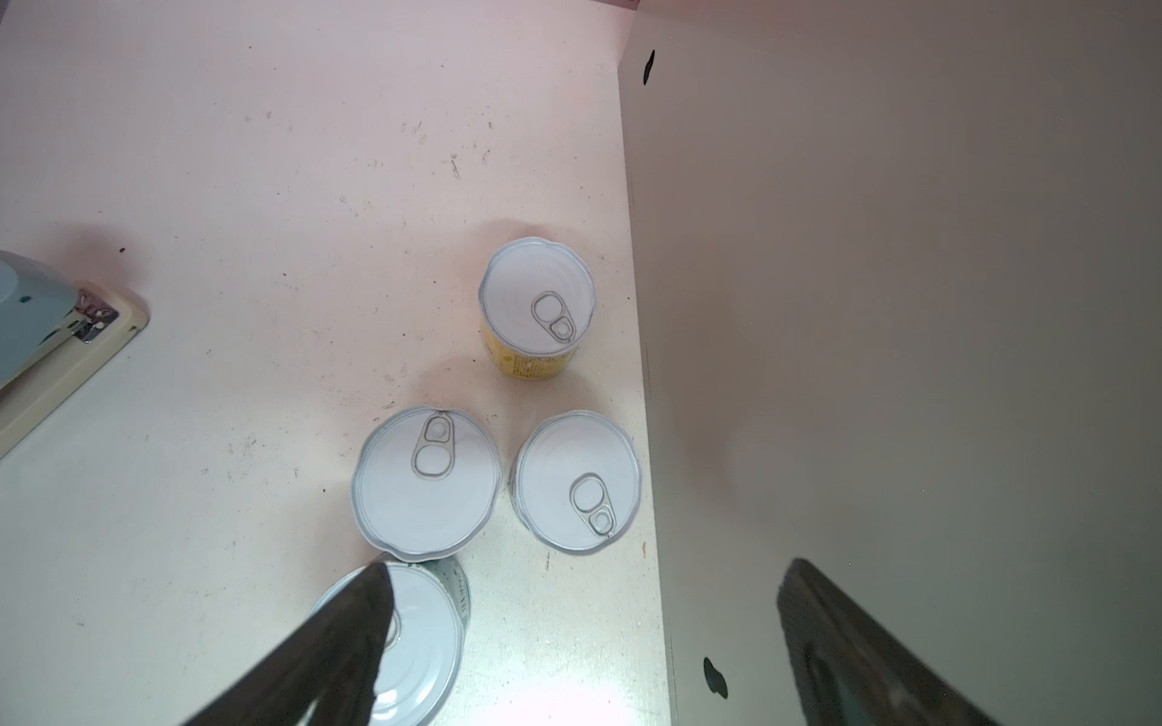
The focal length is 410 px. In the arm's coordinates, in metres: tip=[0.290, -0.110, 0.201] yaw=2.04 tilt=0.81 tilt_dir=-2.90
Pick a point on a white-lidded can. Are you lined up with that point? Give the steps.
White-lidded can: at (578, 467)
Going straight down, the gripper lands at: (513, 532)
Offset right in the image ≈ 0.030 m
Offset up in the image ≈ 0.035 m
Image right, in the arm's axes = (cos(yaw), sin(yaw)) = (cos(2.04), sin(2.04)) = (-0.452, 0.892)
Image up, in the arm's axes = (-sin(yaw), cos(yaw)) = (-0.892, -0.452)
Move = offset right × image right + offset up × image up = 0.030 × (-0.452, 0.892) + 0.035 × (-0.892, -0.452) = (-0.045, 0.011) m
New position = tip + move = (0.290, -0.110) + (-0.045, 0.011) = (0.245, -0.099) m
Length of the move = √((-0.045)² + 0.011²) = 0.046 m
Lined up (within 0.02 m)? 0.046 ≥ 0.02, so no
